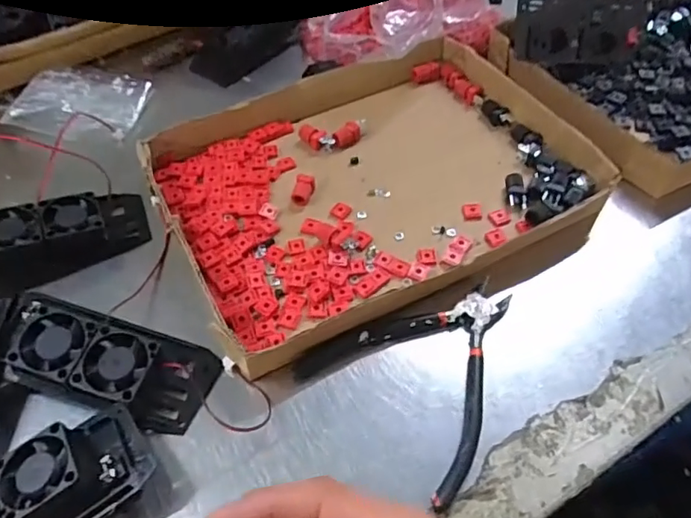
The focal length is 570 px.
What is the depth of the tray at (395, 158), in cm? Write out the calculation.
Edges: (212, 328), (596, 145)
True size across the view ≈ 33.8 cm
Size in the image = sqrt((596 - 212)^2 + (328 - 145)^2) = 425 px
Depth = focal length * true size / size in the image = 570 * 33.8 / 425 = 45.3 cm
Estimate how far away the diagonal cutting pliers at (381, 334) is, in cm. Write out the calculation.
Edges: (300, 357), (452, 502)
True size across the view ≈ 13.2 cm
Size in the image = sqrt((452 - 300)^2 + (502 - 357)^2) = 210 px
Depth = focal length * true size / size in the image = 570 * 13.2 / 210 = 35.8 cm
